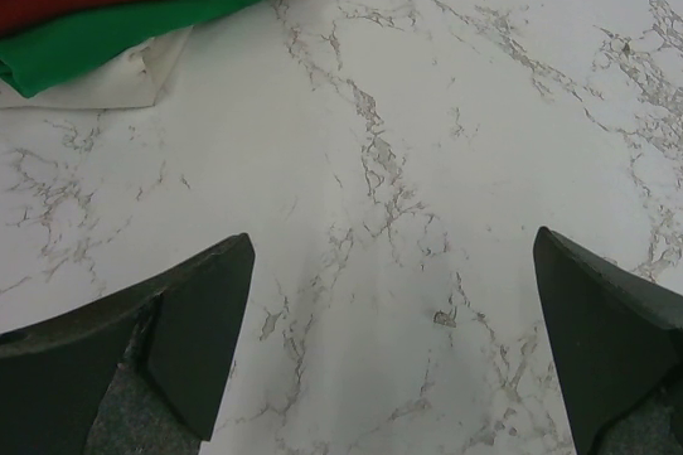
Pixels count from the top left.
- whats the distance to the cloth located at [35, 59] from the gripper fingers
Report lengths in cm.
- The cloth located at [35, 59] is 17.8 cm away.
